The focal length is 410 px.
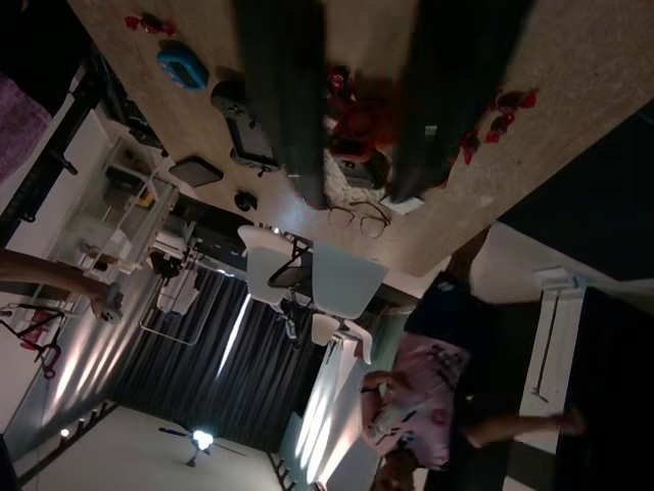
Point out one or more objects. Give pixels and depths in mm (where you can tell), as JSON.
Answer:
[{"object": "tabletop", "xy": [573, 61], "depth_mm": 362}, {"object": "person", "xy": [418, 410]}]

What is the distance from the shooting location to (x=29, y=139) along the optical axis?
0.825 meters

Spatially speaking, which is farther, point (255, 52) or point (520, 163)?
point (520, 163)

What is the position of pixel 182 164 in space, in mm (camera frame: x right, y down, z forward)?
(-314, -186, 861)

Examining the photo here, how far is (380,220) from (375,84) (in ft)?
1.333

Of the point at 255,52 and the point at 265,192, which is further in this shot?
the point at 265,192

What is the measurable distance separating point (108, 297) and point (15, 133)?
0.427m

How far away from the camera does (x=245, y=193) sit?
0.926 m

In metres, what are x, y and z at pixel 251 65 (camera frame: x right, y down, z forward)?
(-0.016, -0.039, 0.085)

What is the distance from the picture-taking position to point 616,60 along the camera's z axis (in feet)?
1.142

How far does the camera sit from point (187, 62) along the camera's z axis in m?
0.497

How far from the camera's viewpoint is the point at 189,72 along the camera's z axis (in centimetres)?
51.3

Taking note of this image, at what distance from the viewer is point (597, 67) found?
360mm

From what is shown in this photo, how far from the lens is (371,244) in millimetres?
979

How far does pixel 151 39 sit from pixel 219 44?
10.9 centimetres

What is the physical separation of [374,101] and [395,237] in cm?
46.1

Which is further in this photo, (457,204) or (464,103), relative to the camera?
(457,204)

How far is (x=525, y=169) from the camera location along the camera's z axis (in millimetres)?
534
